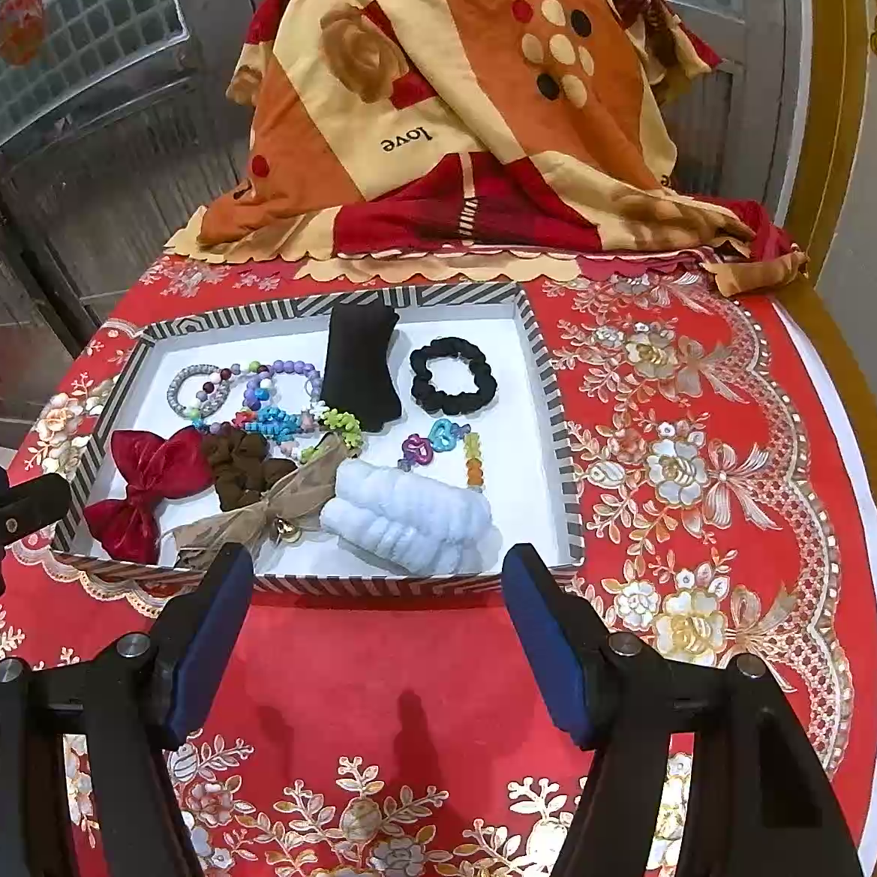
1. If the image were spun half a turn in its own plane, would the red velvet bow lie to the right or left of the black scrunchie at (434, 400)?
right
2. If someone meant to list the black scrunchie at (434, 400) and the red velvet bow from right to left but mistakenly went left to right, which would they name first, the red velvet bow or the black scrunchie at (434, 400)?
the red velvet bow
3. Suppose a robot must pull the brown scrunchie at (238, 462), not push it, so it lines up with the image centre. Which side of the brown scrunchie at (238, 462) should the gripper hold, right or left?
right
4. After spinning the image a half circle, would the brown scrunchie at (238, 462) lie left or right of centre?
right
